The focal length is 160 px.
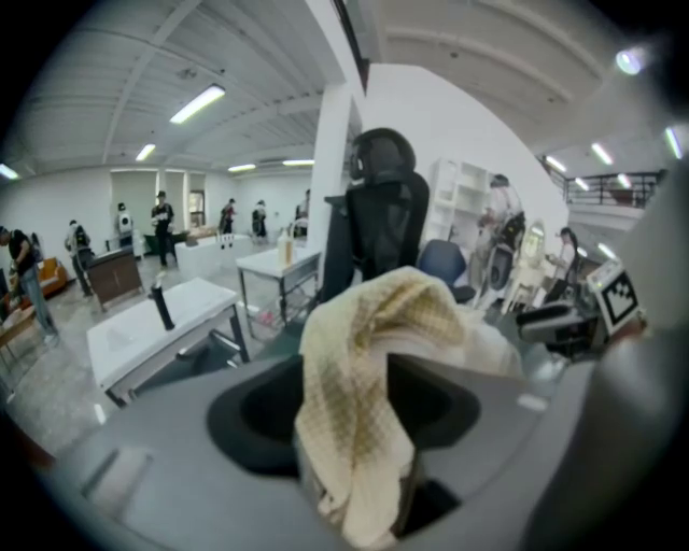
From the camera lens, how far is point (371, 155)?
0.48 metres

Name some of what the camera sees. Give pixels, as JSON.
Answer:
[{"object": "shirt", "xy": [361, 354]}]

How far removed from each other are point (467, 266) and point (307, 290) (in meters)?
2.09

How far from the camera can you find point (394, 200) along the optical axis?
461mm

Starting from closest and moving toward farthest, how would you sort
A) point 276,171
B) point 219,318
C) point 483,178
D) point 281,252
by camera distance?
1. point 219,318
2. point 281,252
3. point 483,178
4. point 276,171

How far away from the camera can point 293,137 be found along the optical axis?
9.290 feet

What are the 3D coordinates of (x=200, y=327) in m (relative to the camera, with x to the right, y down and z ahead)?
(-0.609, 0.224, 0.533)

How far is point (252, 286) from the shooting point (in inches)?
94.72

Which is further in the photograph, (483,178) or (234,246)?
(234,246)

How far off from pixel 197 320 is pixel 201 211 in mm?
6244

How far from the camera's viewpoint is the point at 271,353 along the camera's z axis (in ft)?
3.32

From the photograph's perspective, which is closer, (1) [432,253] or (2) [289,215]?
(1) [432,253]

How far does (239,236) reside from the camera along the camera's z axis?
322.5 cm

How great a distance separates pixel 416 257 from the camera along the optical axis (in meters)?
0.49

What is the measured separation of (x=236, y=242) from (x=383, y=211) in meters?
3.51

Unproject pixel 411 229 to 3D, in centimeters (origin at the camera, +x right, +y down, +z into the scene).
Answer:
(18.7, -12.7, 42.8)

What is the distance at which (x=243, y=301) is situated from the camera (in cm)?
129.4

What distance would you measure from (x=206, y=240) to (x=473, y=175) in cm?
488.0
